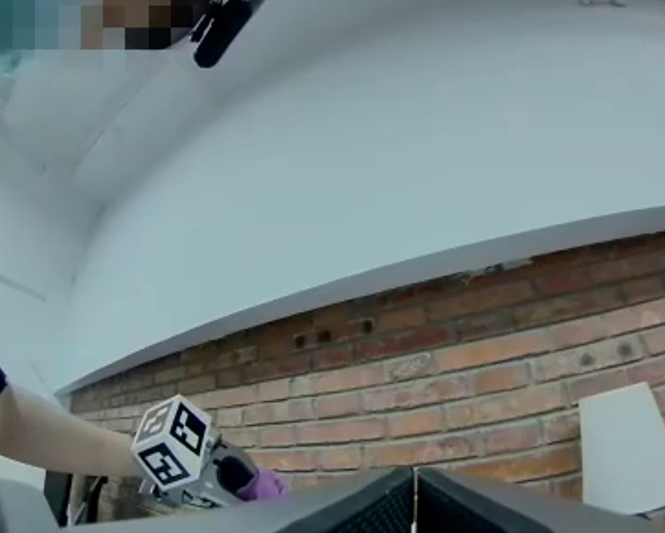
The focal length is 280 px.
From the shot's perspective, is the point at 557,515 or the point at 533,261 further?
the point at 533,261

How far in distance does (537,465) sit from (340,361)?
1.571 ft

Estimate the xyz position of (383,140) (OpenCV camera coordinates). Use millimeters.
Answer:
(121, -341, 739)

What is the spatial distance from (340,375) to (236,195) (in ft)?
2.316

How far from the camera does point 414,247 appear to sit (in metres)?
0.514

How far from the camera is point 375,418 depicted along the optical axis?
0.523 metres

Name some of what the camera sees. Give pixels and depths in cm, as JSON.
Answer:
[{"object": "cloth", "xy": [261, 487], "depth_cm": 32.2}]

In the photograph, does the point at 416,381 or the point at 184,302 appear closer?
the point at 416,381

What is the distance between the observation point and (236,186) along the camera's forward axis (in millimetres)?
1026

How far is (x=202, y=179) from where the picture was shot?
1249mm

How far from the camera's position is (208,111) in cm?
181.9

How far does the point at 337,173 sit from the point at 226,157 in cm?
70.2

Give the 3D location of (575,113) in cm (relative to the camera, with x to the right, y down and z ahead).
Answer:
(54.5, -41.7, 49.4)

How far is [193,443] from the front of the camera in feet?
0.949

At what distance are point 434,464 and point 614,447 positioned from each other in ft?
1.066

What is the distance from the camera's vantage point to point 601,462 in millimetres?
197

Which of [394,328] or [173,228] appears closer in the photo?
[394,328]

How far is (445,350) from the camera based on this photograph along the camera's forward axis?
1.698 feet
